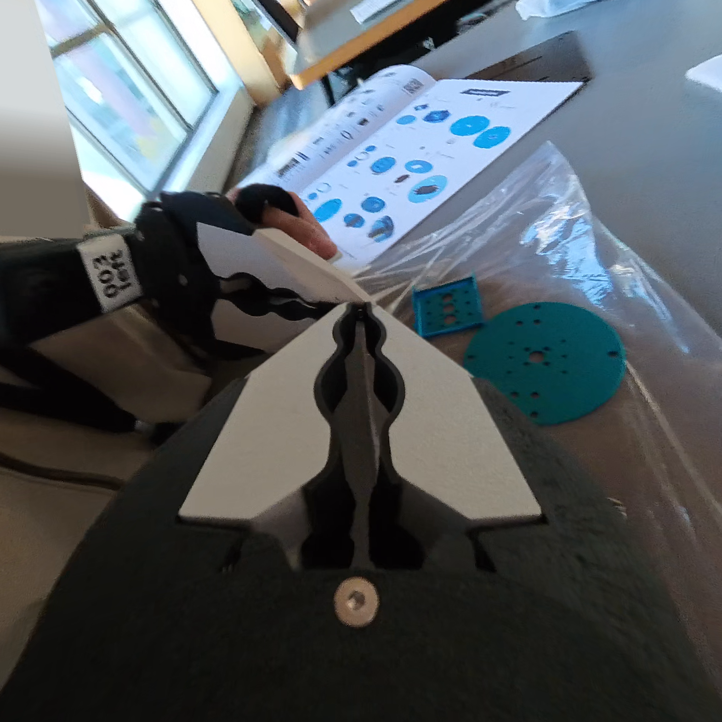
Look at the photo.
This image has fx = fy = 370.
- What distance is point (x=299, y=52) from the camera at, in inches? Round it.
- Looks like 41 in.
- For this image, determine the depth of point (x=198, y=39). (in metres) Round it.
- Estimated at 3.73 m.
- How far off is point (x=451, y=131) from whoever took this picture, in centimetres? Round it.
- Estimated at 39 cm.
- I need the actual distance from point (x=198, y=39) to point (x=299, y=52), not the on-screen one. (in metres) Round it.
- It's about 3.97 m.
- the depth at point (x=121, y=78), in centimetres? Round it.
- I'd estimate 279 cm.
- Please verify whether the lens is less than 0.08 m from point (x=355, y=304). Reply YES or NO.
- NO
